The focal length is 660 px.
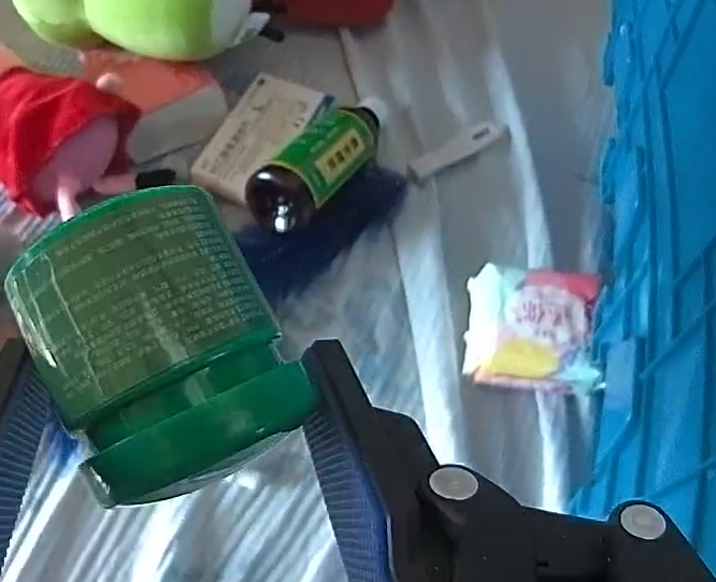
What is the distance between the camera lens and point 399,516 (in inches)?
3.16

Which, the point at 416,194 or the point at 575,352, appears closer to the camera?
the point at 575,352

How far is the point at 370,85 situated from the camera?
1.810ft

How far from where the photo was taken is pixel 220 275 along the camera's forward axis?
0.100 metres

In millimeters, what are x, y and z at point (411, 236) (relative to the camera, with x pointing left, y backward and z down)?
(-39, -480, -38)

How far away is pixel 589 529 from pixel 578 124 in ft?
1.755

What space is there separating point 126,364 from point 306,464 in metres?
0.327

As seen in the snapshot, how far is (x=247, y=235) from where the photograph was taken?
1.491 ft

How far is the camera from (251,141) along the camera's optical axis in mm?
496

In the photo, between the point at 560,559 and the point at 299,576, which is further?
the point at 299,576

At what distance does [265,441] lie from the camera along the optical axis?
0.314 feet

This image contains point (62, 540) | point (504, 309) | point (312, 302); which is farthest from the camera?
point (312, 302)

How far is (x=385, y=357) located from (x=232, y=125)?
21.8cm

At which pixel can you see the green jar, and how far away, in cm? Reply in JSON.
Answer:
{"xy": [151, 325], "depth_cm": 9.1}

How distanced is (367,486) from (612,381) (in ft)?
0.837

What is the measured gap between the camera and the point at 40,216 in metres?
0.452

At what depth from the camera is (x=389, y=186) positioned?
1.624ft

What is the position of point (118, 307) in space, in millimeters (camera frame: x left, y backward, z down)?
(34, -91, 3)
